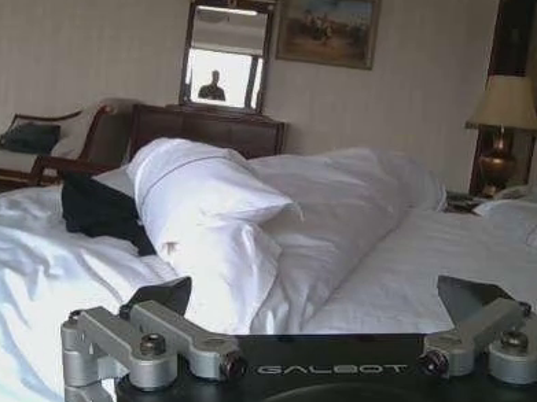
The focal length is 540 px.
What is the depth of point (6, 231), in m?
1.073
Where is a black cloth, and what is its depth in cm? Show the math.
Location: (29, 136)
Endpoints: (1, 136), (58, 139)
Apparent span = sqrt((58 - 1)^2 + (139 - 136)^2) = 57 px
Actual span: about 42.1 cm
Depth = focal length * actual span / apparent span = 540 * 42.1 / 57 = 398.8 cm
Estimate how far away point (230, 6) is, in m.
4.388
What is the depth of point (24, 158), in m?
3.941
